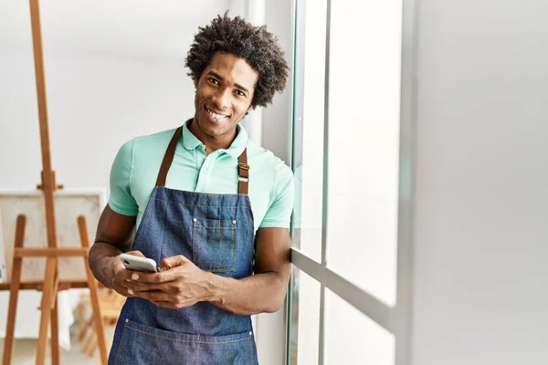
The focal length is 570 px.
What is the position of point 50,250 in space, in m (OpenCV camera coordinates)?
(-0.98, 0.30, 2.52)

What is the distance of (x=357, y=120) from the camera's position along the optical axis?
3.54ft

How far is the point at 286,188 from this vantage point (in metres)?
1.43

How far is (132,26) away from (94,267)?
2.93 meters

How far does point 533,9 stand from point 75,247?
2512 mm

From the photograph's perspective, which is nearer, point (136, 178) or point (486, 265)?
point (486, 265)

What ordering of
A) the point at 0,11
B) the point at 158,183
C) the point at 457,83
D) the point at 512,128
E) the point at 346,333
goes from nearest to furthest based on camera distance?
the point at 512,128
the point at 457,83
the point at 346,333
the point at 158,183
the point at 0,11

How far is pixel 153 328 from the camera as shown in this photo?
4.36 ft

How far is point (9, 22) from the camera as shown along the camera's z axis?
3.88 metres

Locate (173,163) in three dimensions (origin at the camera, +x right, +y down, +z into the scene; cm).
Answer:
(-24, -5, 139)

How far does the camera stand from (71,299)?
4613 millimetres

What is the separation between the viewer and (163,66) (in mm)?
5191

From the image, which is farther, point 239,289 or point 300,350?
point 300,350

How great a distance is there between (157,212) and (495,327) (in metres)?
0.97

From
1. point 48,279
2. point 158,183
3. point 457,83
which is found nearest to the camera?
point 457,83

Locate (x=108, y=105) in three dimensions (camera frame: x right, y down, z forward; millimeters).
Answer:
(-1531, -713, 5301)

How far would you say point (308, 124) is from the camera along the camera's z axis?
4.89 ft

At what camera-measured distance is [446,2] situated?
0.58 meters

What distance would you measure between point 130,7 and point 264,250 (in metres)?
2.49

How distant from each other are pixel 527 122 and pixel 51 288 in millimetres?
2449

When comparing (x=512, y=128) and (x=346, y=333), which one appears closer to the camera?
(x=512, y=128)

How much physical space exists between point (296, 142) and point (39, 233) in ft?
5.82

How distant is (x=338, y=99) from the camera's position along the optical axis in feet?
3.99
